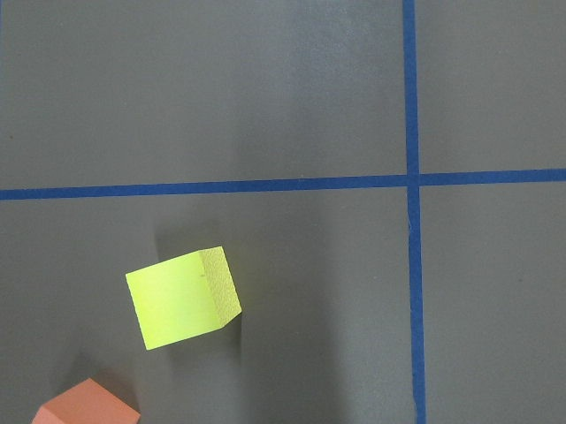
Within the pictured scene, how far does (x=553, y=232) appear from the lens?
0.322 m

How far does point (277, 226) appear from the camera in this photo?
355 mm

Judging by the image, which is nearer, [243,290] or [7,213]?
[243,290]

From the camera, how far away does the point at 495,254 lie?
32.9cm

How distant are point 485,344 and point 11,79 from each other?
0.494m

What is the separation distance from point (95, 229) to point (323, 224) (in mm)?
211

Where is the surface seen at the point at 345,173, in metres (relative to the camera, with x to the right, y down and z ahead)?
(0.053, -0.031, 0.347)

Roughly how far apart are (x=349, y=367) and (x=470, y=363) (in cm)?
9.8

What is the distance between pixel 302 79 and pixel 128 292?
24.8 centimetres

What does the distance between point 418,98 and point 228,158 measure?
16.9cm

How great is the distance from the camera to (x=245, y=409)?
1.174 feet

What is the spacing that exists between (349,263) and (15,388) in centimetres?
34.2

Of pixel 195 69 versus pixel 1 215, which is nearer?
pixel 195 69

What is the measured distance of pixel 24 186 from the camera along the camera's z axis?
15.43 inches

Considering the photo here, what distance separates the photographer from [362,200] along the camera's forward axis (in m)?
0.345

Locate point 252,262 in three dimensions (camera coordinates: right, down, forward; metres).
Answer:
(-0.027, 0.046, 0.358)

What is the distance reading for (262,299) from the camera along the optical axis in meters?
0.357

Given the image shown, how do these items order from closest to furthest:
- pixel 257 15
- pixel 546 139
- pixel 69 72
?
pixel 546 139 → pixel 257 15 → pixel 69 72

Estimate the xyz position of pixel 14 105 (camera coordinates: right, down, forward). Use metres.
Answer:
(-0.261, -0.102, 0.394)

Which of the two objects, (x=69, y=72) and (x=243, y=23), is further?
(x=69, y=72)

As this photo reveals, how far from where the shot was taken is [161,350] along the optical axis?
370 millimetres

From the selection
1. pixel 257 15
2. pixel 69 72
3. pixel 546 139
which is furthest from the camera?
pixel 69 72

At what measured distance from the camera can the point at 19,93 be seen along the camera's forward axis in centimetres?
39.4
